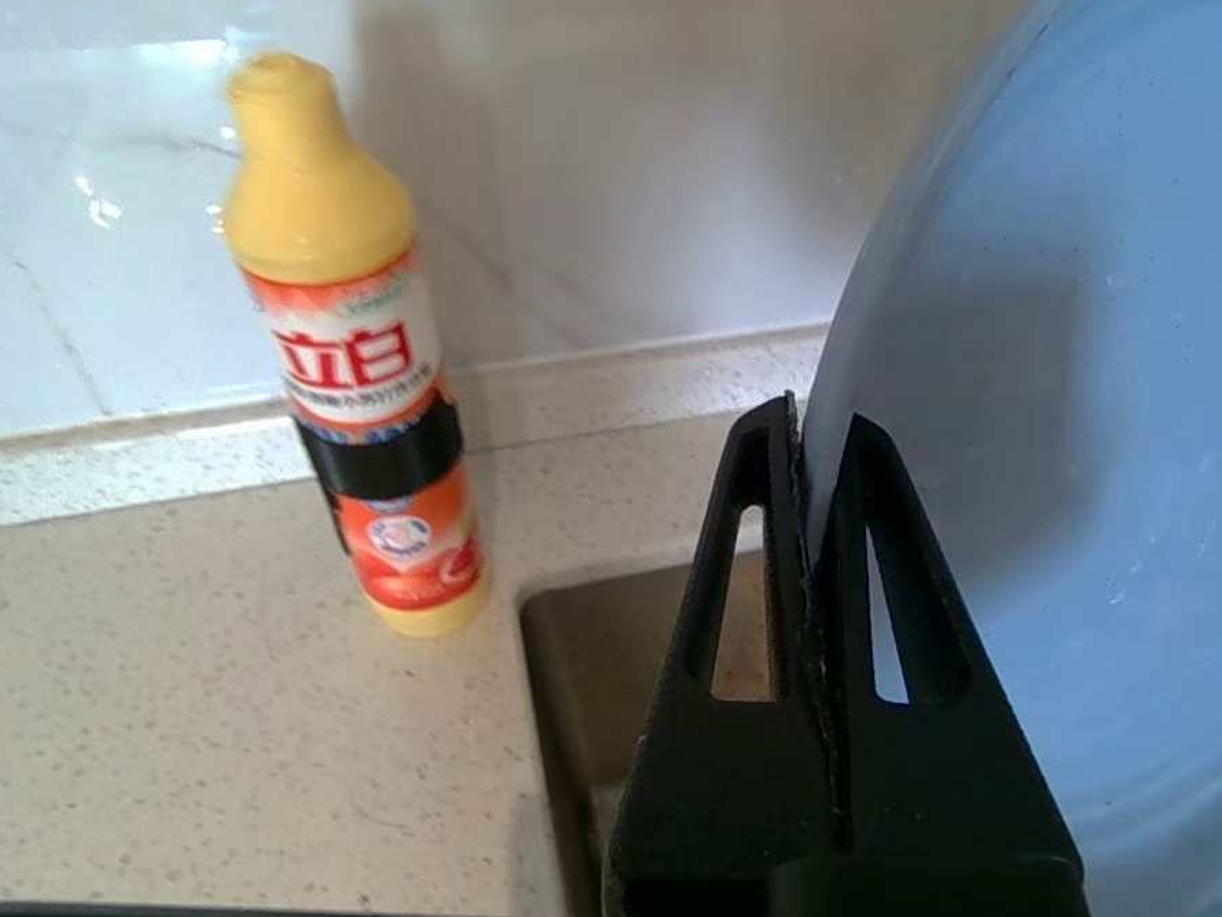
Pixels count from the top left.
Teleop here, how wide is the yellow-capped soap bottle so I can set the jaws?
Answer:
5.8 cm
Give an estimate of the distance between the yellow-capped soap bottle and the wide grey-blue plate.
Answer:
26.4 cm
